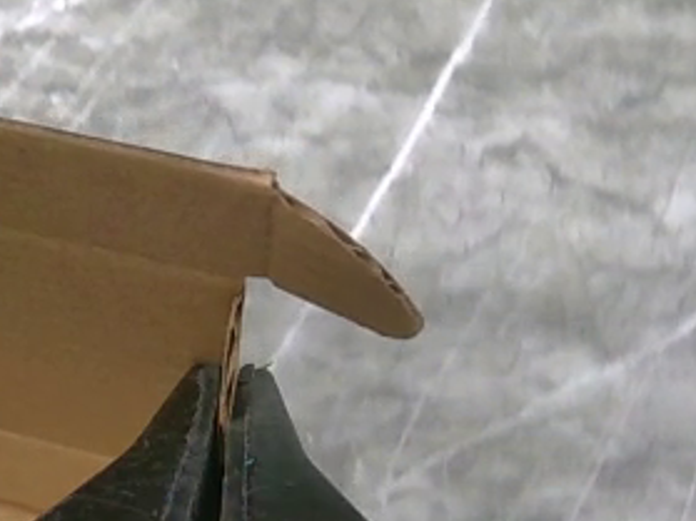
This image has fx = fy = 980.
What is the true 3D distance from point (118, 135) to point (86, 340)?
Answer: 10.6 cm
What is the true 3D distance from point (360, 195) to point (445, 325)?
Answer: 3.9 cm
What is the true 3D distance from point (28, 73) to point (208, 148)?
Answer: 5.0 cm
